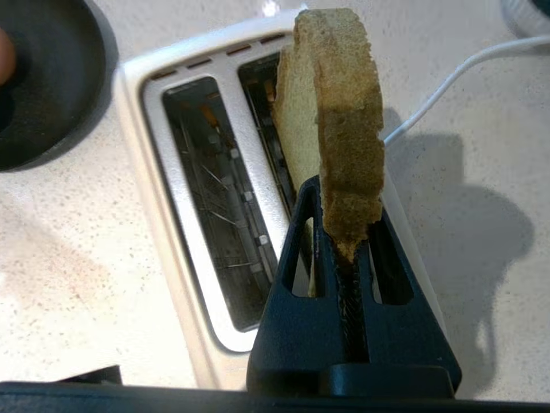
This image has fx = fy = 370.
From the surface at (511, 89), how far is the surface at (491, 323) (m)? 0.224 m
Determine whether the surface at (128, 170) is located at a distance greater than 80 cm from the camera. nope
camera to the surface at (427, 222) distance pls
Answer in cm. 33.2 cm
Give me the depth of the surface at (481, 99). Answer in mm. 340 mm
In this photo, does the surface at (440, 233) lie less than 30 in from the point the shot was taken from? yep
